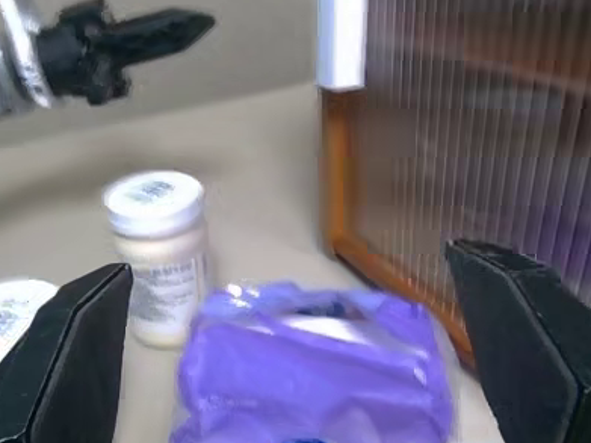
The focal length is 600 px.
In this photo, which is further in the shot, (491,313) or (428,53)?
(428,53)

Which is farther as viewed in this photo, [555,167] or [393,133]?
[393,133]

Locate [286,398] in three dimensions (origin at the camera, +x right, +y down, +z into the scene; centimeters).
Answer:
(-0.4, 6.4, 21.7)

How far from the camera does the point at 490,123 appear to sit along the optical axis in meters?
0.270

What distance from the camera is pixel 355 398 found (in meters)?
0.220

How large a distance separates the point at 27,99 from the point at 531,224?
329mm

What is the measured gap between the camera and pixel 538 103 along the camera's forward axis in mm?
248

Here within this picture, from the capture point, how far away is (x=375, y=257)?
359 millimetres

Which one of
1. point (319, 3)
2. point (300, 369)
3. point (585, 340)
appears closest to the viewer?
point (585, 340)

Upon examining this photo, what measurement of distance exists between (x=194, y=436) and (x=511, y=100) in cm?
18.4

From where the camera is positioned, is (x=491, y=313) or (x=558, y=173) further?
(x=558, y=173)

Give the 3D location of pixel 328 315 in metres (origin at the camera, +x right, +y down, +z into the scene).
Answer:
(0.014, 0.041, 0.263)

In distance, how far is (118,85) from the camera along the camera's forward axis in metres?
0.415

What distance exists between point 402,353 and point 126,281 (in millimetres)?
162

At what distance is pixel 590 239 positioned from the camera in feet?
0.790

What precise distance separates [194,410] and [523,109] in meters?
0.177

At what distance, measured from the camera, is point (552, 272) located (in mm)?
93

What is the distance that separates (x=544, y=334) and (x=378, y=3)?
0.864 feet

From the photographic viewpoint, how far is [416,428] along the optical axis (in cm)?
21.2

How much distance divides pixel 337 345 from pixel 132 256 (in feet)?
0.397

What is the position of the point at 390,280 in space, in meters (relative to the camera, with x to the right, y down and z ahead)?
(0.053, 0.033, 0.350)

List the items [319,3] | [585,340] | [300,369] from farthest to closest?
[319,3], [300,369], [585,340]

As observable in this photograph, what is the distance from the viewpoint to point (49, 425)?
0.221ft
